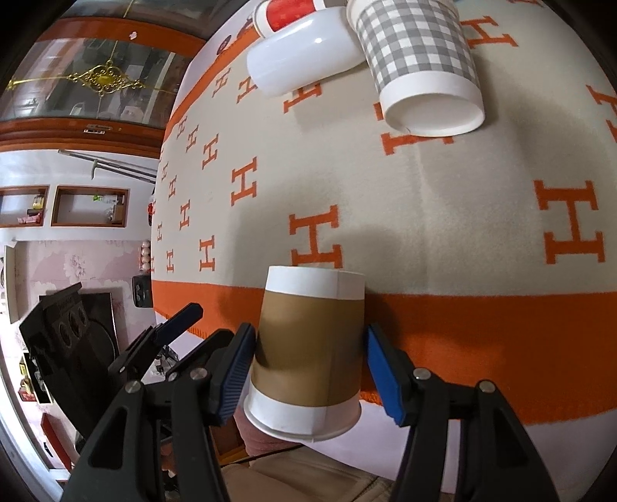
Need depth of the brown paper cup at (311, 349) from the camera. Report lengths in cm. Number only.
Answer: 10.1
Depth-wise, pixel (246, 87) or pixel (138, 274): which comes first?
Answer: pixel (246, 87)
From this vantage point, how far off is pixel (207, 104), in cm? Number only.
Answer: 31.9
